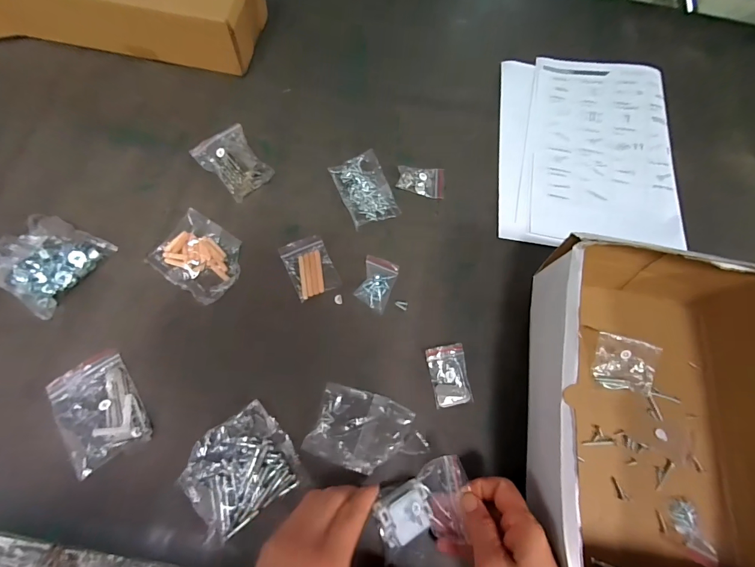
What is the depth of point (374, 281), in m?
0.41
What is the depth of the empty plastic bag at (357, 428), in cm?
35.6
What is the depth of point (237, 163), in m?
0.43
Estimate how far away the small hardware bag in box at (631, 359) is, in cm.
39.2
